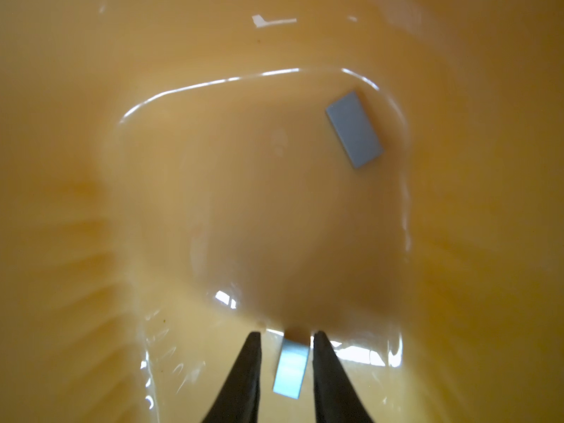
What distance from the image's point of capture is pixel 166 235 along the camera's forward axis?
0.388 ft

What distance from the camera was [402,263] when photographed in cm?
10.0

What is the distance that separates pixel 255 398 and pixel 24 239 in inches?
3.81

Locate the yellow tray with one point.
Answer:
(59, 183)

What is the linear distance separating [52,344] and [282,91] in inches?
5.11

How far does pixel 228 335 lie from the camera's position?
0.389 ft

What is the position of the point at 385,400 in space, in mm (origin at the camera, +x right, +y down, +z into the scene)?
(48, 82, 110)

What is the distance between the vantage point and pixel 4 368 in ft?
0.27

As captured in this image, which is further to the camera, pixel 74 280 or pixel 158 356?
pixel 158 356

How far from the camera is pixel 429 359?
0.10m

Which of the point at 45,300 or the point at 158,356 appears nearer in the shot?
the point at 45,300

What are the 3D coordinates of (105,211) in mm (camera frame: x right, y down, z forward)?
(-83, 0, 114)

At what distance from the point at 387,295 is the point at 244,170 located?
8.1 centimetres

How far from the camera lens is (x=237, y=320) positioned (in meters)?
0.12

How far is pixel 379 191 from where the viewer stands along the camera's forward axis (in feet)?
0.32

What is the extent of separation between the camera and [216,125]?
0.347 ft
